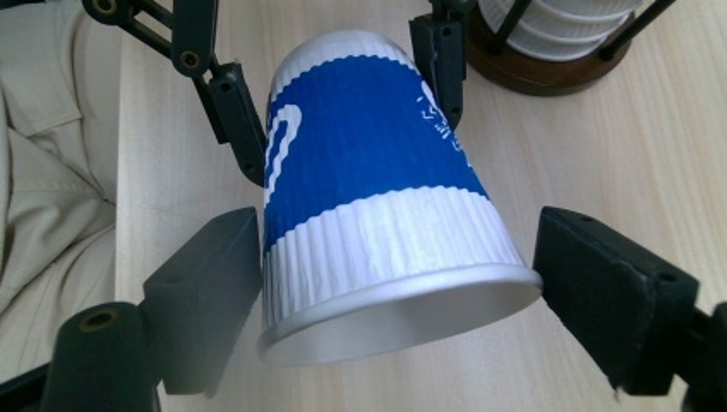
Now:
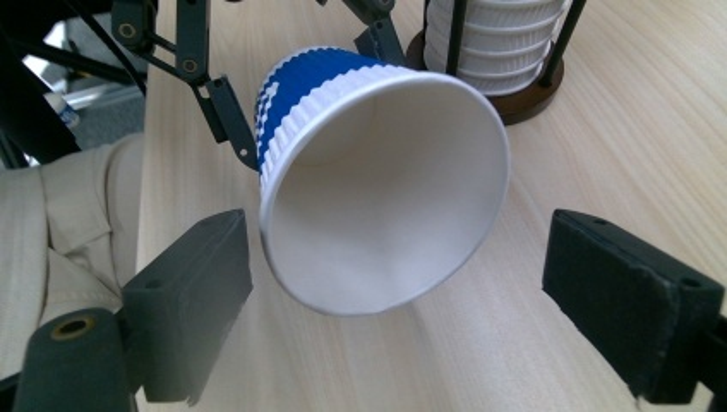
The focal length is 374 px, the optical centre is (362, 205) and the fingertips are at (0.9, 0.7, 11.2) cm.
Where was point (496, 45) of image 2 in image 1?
[574, 7]
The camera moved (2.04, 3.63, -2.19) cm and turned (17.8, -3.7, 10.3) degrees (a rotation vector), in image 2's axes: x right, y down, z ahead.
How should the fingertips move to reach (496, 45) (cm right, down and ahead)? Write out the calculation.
Match in image 1: (574, 7)
Lens distortion: small
With the camera's turn undone = (574, 7) rotated by (-17.8, 3.7, -10.3) degrees = (553, 101)
Disparity in x = 553 - 496 = 57 px
Pixels from centre = 553 - 362 = 191 px
Depth = (focal length * move right - pixels from centre * move ahead) / disparity = (374 * 2.04 - 191 * (-2.19)) / 57 = (762.96 - (-418.29)) / 57 = 1181.25 / 57 = 20.7 cm
Right of the camera = (x - centre x) * depth / focal length = (496 - 362) * 20.7 / 374 = 7.4 cm
Down from the camera = (y - centre y) * depth / focal length = (45 - 205) * 20.7 / 374 = -8.9 cm
Offset = (right, down, depth) - fingertips = (7.4, -8.9, 20.7) - (0.9, 0.7, 11.2) = (6.5, -9.6, 9.5) cm
Would the fingertips close on that exact spot? no
